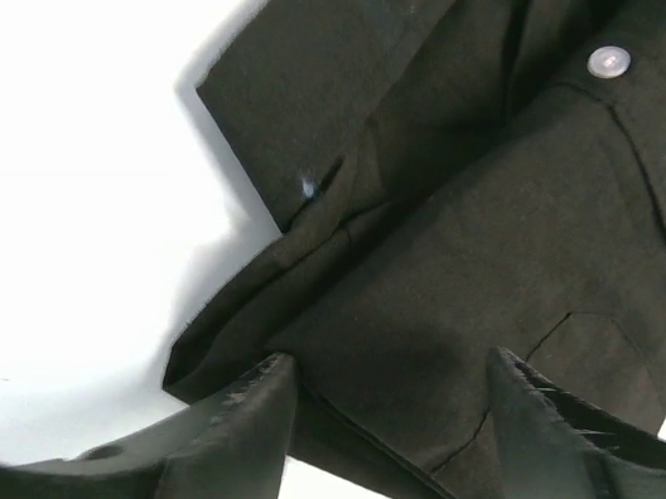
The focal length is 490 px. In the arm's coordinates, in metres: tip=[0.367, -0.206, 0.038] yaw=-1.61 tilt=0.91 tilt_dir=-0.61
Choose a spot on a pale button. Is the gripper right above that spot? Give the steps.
Pale button: pixel (609, 61)
Spot straight below the gripper: (388, 356)
Gap right in the picture ≈ 0.087 m
Gap up in the picture ≈ 0.096 m
Picture right, in the arm's axes = (cos(yaw), sin(yaw)) = (cos(-1.61), sin(-1.61)) = (-0.039, -0.999)
Picture up, in the arm's axes = (-sin(yaw), cos(yaw)) = (0.999, -0.039)
Move = gap right · picture right + gap up · picture up = 0.087 · (-0.039, -0.999) + 0.096 · (0.999, -0.039) = (0.093, -0.091) m
Goal = tip + move = (0.367, -0.206) + (0.093, -0.091) = (0.460, -0.297) m
Distance to move = √(0.093² + (-0.091)²) = 0.130 m
Lined up (within 0.02 m)? 0.130 ≥ 0.02, so no
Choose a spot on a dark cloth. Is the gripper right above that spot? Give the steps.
Dark cloth: pixel (474, 195)
Spot straight below the gripper: (388, 356)
Gap right in the picture ≈ 0.029 m
Gap up in the picture ≈ 0.048 m
Picture right, in the arm's axes = (cos(yaw), sin(yaw)) = (cos(-1.61), sin(-1.61)) = (-0.039, -0.999)
Picture up, in the arm's axes = (-sin(yaw), cos(yaw)) = (0.999, -0.039)
Move = gap right · picture right + gap up · picture up = 0.029 · (-0.039, -0.999) + 0.048 · (0.999, -0.039) = (0.047, -0.031) m
Goal = tip + move = (0.367, -0.206) + (0.047, -0.031) = (0.414, -0.237) m
Distance to move = √(0.047² + (-0.031)²) = 0.056 m
Lined up (within 0.02 m)? 0.056 ≥ 0.02, so no
